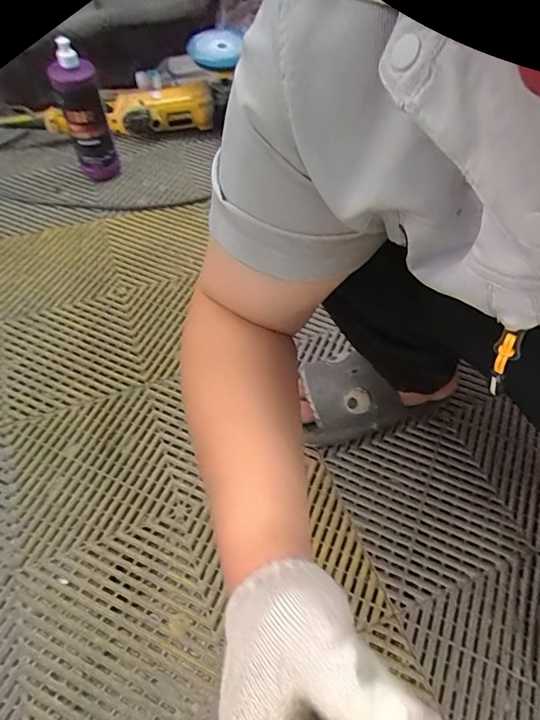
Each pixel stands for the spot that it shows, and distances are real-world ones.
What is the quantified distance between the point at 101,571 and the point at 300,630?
0.459 metres

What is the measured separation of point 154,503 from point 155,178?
2.170 feet

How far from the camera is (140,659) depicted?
1.627 ft

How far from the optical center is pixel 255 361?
34.9 cm

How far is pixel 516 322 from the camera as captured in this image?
0.196 meters

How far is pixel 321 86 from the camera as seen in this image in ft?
0.674

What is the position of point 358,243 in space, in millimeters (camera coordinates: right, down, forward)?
(57, -75, 291)

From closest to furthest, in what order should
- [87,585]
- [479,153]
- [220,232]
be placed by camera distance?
1. [479,153]
2. [220,232]
3. [87,585]

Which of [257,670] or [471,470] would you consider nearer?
[257,670]

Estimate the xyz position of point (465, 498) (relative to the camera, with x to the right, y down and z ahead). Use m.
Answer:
(0.263, 0.187, 0.605)

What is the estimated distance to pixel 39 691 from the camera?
1.559ft

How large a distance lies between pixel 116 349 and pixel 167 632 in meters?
0.414

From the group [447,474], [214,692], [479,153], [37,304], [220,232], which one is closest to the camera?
[479,153]

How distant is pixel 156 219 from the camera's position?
2.873 ft

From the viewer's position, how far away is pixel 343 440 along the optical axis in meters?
0.642

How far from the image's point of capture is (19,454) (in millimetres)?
620

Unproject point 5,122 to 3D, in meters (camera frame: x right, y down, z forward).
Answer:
(-0.489, -0.439, 0.833)

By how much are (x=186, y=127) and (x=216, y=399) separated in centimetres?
85.1

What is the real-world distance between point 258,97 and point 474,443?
57.5cm

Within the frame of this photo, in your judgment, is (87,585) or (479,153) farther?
(87,585)

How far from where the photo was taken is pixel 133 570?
1.804 feet

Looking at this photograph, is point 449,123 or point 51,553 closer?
point 449,123

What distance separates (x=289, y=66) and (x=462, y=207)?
10.7 cm
